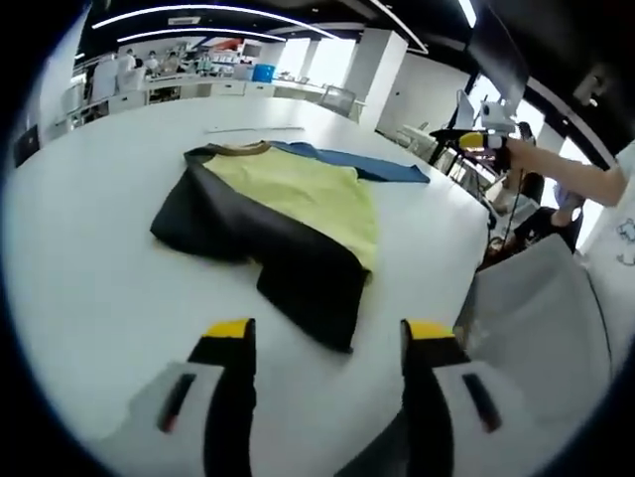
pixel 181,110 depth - 50.5 centimeters
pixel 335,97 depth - 259.7 centimeters
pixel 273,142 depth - 40.6 centimeters
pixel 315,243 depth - 16.6 centimeters
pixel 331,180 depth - 34.0 centimeters
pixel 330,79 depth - 454.9 centimeters
